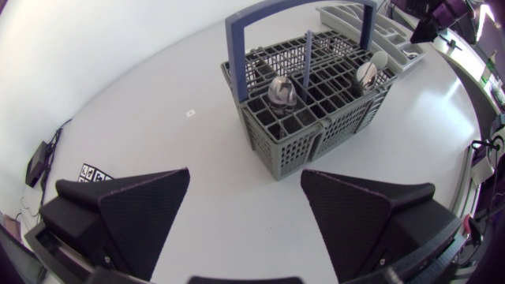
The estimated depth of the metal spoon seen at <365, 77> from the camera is 163 mm.
